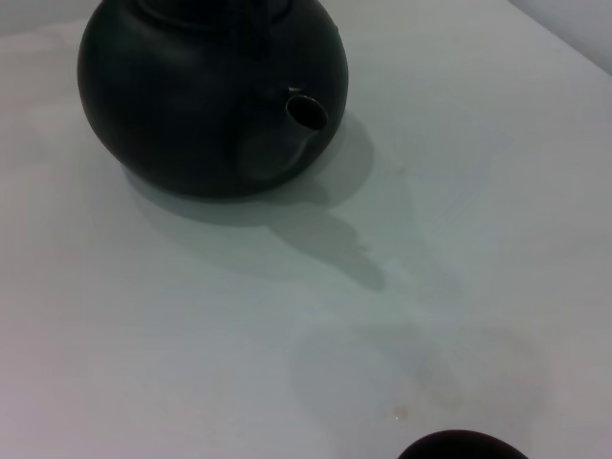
1. Estimate the real-world distance between the surface at (110, 34) and the teapot at (192, 86). Reply in plain English. Not visible? Then just say null.
The distance of the surface at (110, 34) from the teapot at (192, 86) is about 4.3 cm.
